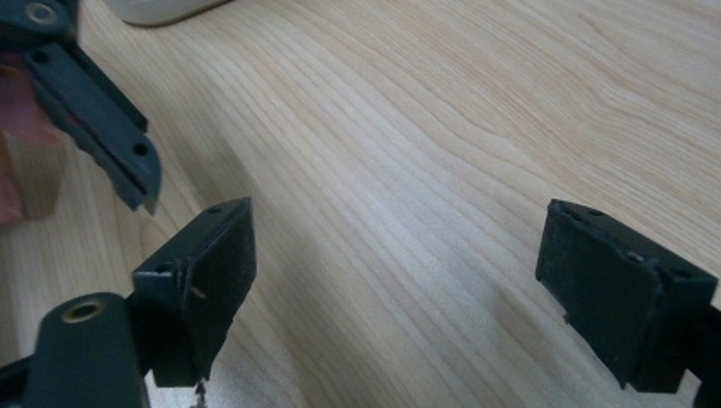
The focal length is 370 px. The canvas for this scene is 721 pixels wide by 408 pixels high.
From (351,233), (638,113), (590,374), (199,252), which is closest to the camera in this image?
(199,252)

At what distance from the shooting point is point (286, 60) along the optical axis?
183 mm

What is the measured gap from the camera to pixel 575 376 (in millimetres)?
100

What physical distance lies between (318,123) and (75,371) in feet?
0.42

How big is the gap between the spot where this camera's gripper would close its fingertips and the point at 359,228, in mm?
19

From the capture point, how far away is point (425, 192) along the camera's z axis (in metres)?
0.14

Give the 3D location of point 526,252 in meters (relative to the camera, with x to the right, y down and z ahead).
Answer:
(0.054, 0.016, 0.121)

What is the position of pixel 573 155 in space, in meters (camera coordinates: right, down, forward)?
(0.082, -0.018, 0.141)

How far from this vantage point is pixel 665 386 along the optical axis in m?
0.07

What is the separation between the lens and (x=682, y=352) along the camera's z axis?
64 millimetres

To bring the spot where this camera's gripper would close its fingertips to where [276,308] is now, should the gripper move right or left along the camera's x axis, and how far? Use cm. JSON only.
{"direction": "left", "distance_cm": 3.5}

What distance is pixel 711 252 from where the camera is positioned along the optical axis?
0.382 ft

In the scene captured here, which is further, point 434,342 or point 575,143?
point 575,143

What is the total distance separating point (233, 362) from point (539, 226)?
0.11 meters

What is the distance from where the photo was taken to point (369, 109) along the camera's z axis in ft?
0.53

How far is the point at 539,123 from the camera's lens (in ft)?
0.49

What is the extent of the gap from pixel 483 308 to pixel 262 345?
67 millimetres

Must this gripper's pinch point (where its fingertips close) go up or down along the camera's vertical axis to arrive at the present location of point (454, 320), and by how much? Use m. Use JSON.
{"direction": "down", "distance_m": 0.028}

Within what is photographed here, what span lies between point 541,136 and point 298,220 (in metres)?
0.10

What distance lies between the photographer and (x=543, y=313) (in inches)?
4.31

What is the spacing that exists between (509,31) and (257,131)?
13.5cm

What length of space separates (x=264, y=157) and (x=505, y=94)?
0.11 m

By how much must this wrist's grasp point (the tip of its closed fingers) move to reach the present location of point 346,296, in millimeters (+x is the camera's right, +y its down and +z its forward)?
(-13, 23, 4)

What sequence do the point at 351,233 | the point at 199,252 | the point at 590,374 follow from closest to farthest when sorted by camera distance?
the point at 199,252 < the point at 590,374 < the point at 351,233

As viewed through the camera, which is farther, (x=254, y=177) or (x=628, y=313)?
(x=254, y=177)

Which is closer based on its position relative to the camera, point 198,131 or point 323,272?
point 323,272

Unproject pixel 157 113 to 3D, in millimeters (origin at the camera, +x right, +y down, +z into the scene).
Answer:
(-92, -41, 168)
